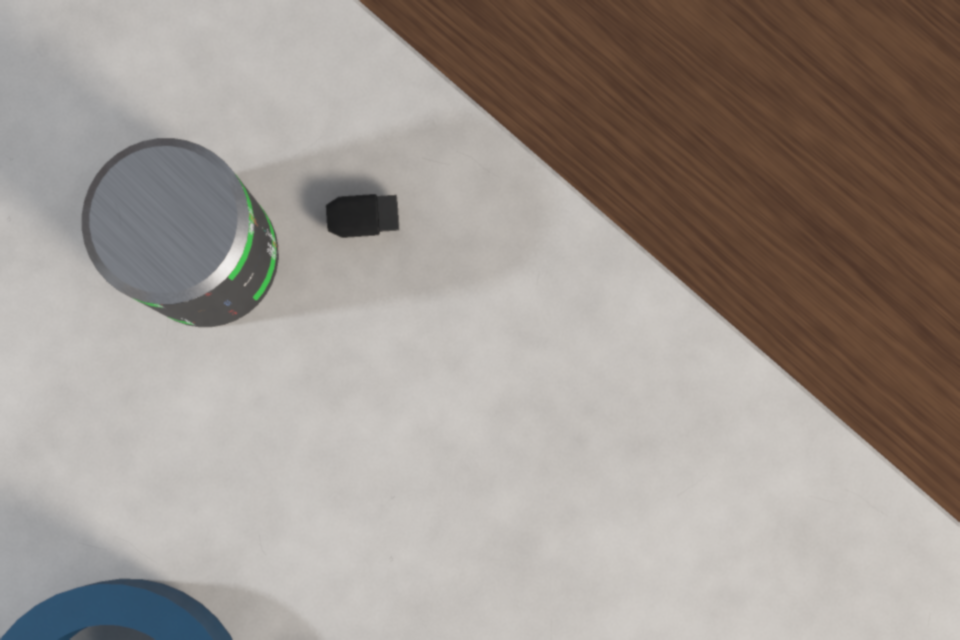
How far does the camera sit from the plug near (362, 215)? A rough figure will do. 87 centimeters or so.
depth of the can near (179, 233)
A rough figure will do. Roughly 76 centimeters.
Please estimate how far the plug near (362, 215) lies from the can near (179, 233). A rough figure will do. I'd say 13 centimeters.
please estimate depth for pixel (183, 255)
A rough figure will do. Somewhere near 76 centimeters.
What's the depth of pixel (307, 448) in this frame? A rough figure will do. I'd estimate 88 centimeters.
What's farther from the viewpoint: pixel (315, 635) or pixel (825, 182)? My answer is pixel (825, 182).
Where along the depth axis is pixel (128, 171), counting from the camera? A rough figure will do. Roughly 76 centimeters from the viewpoint.
